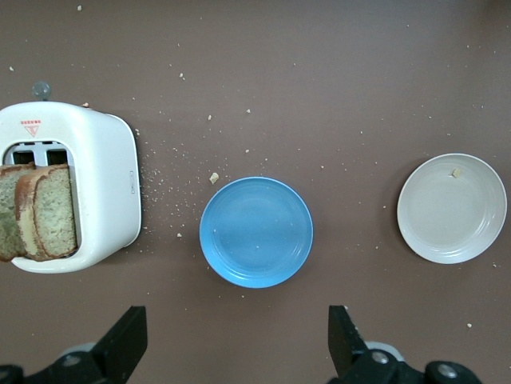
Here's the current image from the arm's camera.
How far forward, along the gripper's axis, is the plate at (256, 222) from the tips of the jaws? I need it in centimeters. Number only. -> 39.1
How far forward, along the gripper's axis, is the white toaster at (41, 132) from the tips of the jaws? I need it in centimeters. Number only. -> 22.7
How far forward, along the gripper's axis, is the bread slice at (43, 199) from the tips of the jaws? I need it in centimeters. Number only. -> 18.0
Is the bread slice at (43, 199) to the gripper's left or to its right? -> left
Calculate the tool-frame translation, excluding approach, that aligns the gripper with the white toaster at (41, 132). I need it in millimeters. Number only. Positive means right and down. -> (-258, -121)
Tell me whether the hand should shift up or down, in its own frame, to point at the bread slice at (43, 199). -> up
